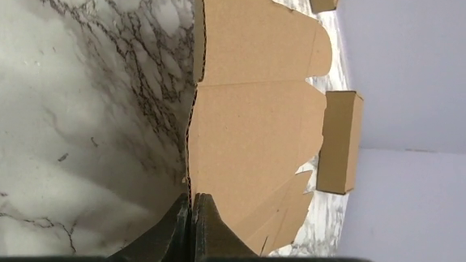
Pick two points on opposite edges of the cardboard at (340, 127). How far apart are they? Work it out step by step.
Physical size ≈ 18.4 cm
Edges: (334, 192), (345, 91)
Size in pixels = √((345 - 334)² + (192 - 91)²) = 102 px
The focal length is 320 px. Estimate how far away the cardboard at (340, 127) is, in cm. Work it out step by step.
Depth = focal length × physical size / size in pixels = 320 × 18.4 / 102 = 57.7 cm
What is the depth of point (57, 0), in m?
0.148
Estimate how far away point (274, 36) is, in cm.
20.5
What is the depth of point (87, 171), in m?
0.173
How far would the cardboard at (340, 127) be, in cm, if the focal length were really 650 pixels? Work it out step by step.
Depth = focal length × physical size / size in pixels = 650 × 18.4 / 102 = 117.3 cm
